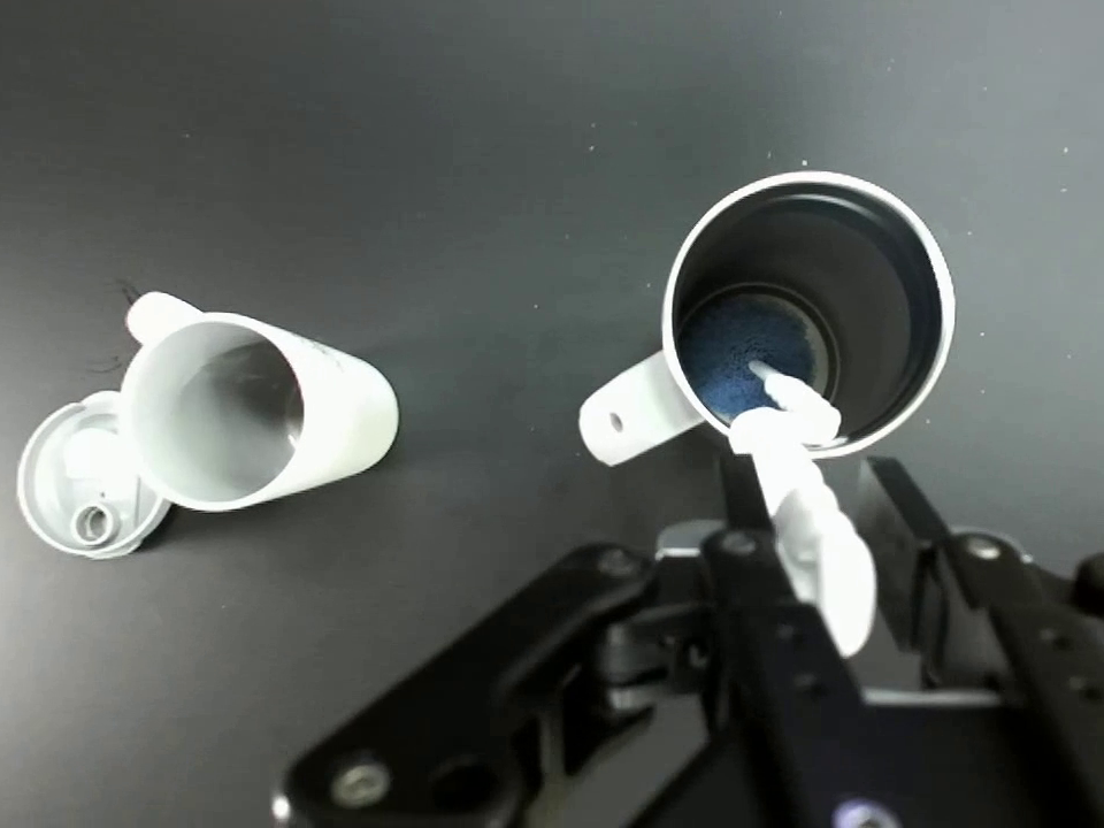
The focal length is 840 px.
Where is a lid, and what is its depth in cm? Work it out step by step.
Pixel: (90, 507)
Opposite edges: (53, 414), (117, 555)
Span in pixels = √((117 − 53)² + (555 − 414)²) = 155 px
Actual span ≈ 9.2 cm
Distance from the camera = focal length × actual span / span in pixels = 840 × 9.2 / 155 = 49.9 cm
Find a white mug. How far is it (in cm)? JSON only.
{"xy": [259, 415], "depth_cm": 46.0}
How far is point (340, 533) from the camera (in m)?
0.489
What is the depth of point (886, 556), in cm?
15.2
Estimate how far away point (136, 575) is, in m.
0.494
